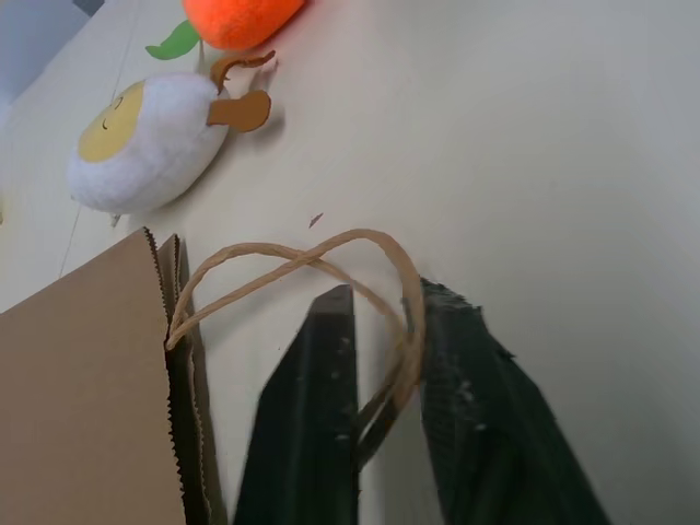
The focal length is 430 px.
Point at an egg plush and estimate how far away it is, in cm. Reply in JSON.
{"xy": [144, 150], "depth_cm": 18.6}
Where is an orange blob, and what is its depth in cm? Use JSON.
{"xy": [230, 24], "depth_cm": 20.8}
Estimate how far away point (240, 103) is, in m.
0.183
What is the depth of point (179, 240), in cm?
19.7
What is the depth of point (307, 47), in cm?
20.4
